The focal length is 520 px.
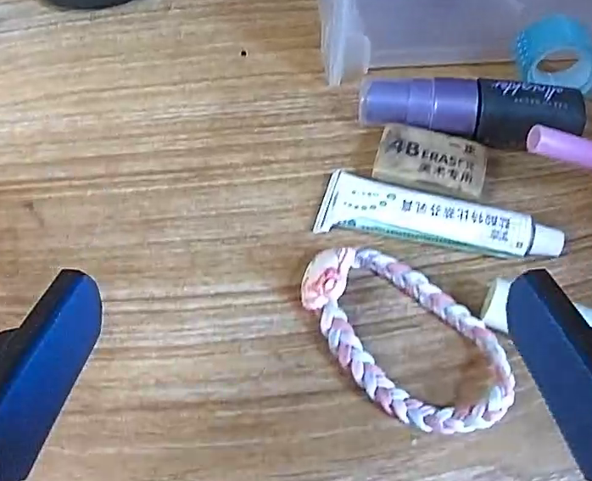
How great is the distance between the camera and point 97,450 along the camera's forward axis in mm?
138

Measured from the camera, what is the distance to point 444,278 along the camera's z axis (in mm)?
167

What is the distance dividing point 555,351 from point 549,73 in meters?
0.145

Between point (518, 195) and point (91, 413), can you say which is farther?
point (518, 195)

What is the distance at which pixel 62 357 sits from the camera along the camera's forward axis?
9.2 centimetres

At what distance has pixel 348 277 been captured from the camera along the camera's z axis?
169 mm

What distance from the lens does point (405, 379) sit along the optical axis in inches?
5.95

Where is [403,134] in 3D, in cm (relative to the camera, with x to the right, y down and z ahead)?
(3.9, -3.8, 18.3)

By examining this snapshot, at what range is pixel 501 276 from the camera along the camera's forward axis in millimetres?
167

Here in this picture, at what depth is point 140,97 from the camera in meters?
0.206

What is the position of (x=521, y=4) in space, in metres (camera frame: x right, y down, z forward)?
(0.094, -0.094, 0.185)

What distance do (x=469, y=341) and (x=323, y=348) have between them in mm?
45

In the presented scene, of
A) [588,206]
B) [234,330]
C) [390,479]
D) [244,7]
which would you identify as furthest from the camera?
[244,7]

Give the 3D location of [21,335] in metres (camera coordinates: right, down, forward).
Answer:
(-0.049, 0.019, 0.085)

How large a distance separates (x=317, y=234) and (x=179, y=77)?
96mm

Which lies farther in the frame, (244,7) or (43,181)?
(244,7)

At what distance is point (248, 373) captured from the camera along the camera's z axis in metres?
0.152

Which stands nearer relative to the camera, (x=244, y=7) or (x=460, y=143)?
(x=460, y=143)

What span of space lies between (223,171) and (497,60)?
0.134 metres

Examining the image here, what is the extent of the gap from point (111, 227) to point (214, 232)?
0.037m

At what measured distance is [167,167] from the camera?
189 mm

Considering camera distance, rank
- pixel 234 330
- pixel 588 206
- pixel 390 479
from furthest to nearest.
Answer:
1. pixel 588 206
2. pixel 234 330
3. pixel 390 479

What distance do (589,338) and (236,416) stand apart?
0.323ft
